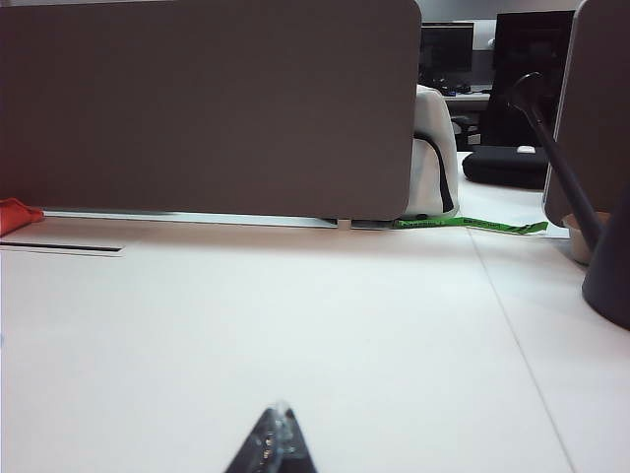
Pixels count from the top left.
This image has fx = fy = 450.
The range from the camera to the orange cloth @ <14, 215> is 0.750 m.
